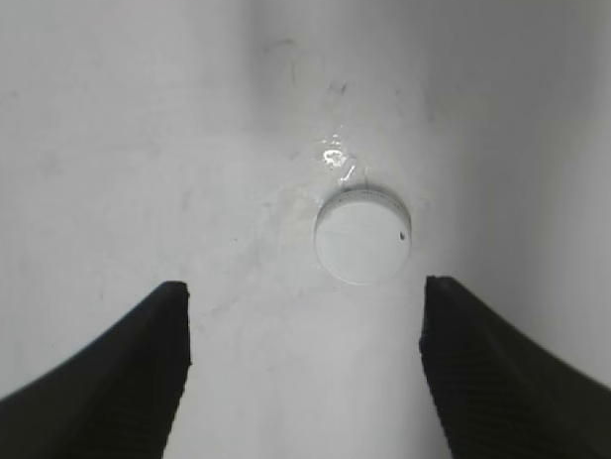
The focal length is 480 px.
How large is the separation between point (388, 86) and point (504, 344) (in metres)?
0.110

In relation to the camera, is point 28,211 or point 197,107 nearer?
point 197,107

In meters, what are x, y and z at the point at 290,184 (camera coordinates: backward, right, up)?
(-0.193, -0.006, 0.018)

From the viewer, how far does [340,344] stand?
0.727ft

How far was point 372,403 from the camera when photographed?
0.763 feet

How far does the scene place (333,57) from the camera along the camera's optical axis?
6.70 inches

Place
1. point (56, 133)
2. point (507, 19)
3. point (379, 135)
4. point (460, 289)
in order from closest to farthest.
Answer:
point (460, 289) < point (507, 19) < point (379, 135) < point (56, 133)

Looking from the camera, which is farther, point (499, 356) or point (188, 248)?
point (188, 248)

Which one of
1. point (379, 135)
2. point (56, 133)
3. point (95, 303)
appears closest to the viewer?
point (379, 135)

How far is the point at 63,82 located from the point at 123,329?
0.448 feet

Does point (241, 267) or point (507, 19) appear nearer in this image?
point (507, 19)

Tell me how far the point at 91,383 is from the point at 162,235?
5.49 inches

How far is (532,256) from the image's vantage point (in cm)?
19.0

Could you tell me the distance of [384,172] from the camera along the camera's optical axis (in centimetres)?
18.5

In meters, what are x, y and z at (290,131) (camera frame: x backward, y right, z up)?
(-0.184, -0.006, 0.037)

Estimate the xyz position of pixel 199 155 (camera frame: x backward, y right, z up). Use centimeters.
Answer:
(-19.4, -4.2, 3.0)

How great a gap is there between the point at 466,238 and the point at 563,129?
5.2 cm

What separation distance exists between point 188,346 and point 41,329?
162 millimetres

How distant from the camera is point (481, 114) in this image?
0.170 m

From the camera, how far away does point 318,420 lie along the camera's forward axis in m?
0.242

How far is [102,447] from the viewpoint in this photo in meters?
0.075

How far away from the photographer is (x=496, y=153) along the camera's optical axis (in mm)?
175

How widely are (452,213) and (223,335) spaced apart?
0.387 ft
